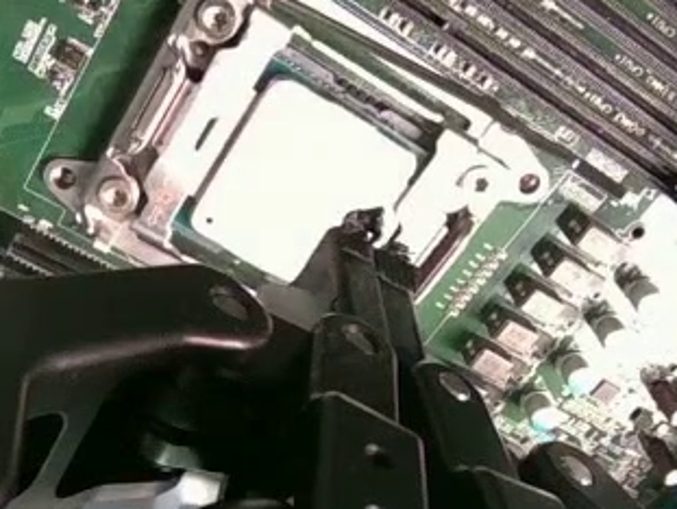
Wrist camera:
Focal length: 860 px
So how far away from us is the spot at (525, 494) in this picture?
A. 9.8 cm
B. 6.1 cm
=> A. 9.8 cm
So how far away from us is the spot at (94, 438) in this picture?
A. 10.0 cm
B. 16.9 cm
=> A. 10.0 cm
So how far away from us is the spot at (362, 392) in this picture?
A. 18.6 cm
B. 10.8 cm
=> B. 10.8 cm
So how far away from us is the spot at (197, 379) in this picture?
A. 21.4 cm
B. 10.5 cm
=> B. 10.5 cm
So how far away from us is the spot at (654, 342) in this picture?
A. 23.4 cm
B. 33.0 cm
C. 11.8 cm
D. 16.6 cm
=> A. 23.4 cm
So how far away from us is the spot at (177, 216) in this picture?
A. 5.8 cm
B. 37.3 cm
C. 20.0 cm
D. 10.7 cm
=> C. 20.0 cm
